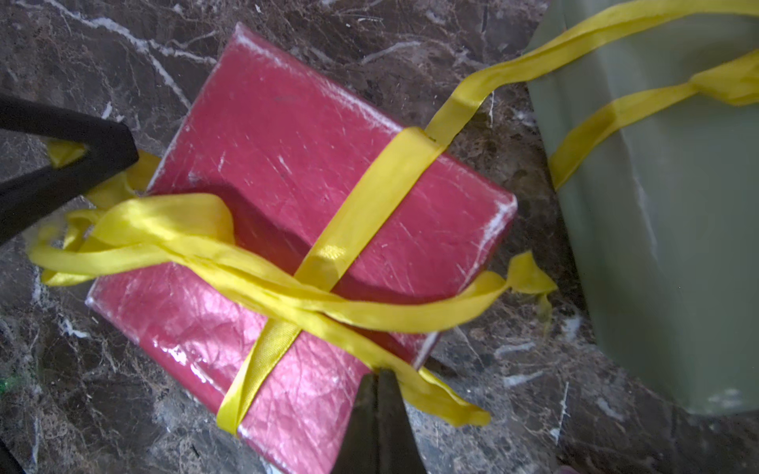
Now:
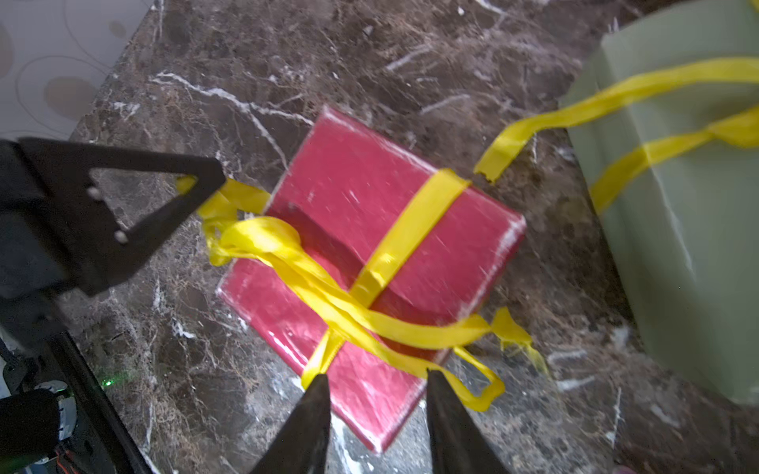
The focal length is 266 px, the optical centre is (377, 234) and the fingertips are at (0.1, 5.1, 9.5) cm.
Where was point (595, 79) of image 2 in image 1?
[563, 15]
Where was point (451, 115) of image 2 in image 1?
[398, 67]
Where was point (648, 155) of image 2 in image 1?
[619, 114]
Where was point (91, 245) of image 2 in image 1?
out of view
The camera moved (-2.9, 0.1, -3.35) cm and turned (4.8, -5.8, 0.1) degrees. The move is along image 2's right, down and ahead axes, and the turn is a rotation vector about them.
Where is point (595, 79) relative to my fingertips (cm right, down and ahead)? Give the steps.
Same point in image 1: (563, 15)
Lens distortion: small
Without the rotation = (563, 15) rotated by (-4.8, 5.8, -0.1) degrees = (592, 35)
Shift in y = 35 − 79 = -44 px
Pixels from centre = 35 − 234 = -199 px
Depth = (focal length × move down − pixels from centre × move ahead) ÷ shift = (266 × 0.1 − (-199) × (-3.35)) ÷ (-44) = (26.6 − 666.65) ÷ (-44) = -640.05 ÷ (-44) = 14.5 cm
Right of the camera ≈ 12.0 cm
Down from the camera ≈ -7.9 cm
Offset = (right, down, depth) − fingertips = (12.0, -7.9, 14.5) − (0.1, 5.1, 9.5) = (11.9, -13.0, 5.0) cm
Between the fingers? no
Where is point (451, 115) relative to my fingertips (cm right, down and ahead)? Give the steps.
Same point in image 1: (398, 67)
Lens distortion: small
Without the rotation = (398, 67) rotated by (-4.8, 5.8, -0.1) degrees = (424, 95)
Shift in x = 424 − 451 = -27 px
Pixels from centre = 424 − 377 = 47 px
Depth = (focal length × move right − pixels from centre × move ahead) ÷ shift = (266 × (-2.9) − 47 × (-3.35)) ÷ (-27) = (-771.4 − (-157.45)) ÷ (-27) = -613.95 ÷ (-27) = 22.7 cm
Right of the camera ≈ 6.3 cm
Down from the camera ≈ -9.5 cm
Offset = (right, down, depth) − fingertips = (6.3, -9.5, 22.7) − (0.1, 5.1, 9.5) = (6.2, -14.6, 13.2) cm
Between the fingers? no
